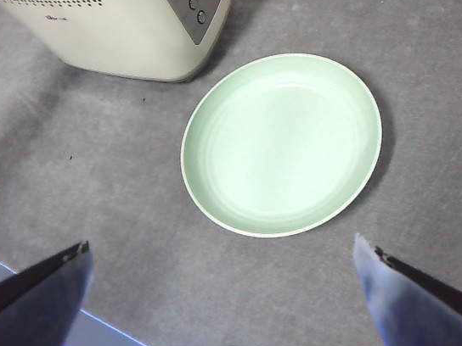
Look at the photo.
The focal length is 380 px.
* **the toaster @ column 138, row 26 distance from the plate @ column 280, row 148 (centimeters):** 18.4
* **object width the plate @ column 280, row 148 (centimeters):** 19.8
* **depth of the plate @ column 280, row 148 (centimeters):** 38.6
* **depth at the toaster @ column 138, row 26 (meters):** 0.376
